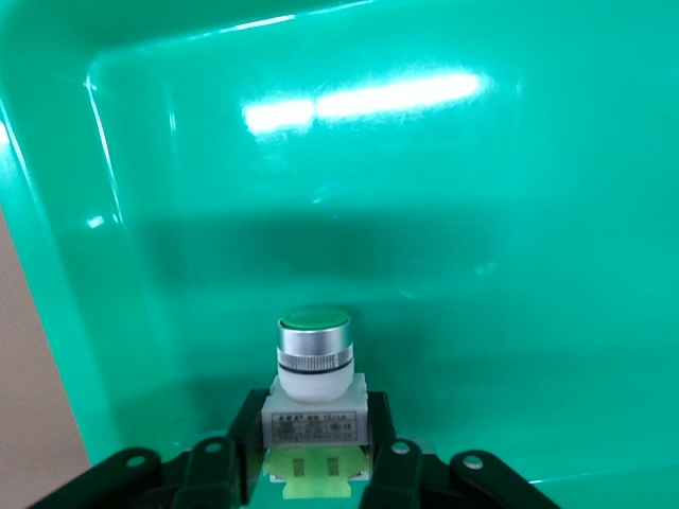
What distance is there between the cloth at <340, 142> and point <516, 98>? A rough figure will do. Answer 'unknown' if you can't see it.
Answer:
unknown
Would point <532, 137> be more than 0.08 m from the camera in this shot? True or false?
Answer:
True
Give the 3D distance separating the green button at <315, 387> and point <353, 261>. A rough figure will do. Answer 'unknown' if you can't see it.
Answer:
0.05 m
